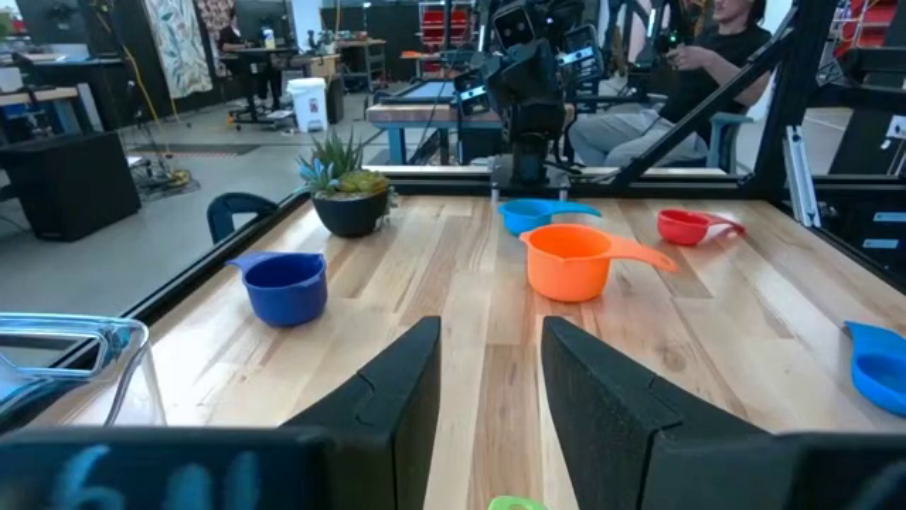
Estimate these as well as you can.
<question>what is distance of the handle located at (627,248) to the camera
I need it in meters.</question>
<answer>approximately 0.435 meters</answer>
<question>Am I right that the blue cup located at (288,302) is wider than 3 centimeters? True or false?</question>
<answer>true</answer>
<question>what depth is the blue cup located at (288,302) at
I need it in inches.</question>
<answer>approximately 16.2 inches</answer>
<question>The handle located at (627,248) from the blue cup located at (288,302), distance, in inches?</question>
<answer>approximately 12.6 inches</answer>
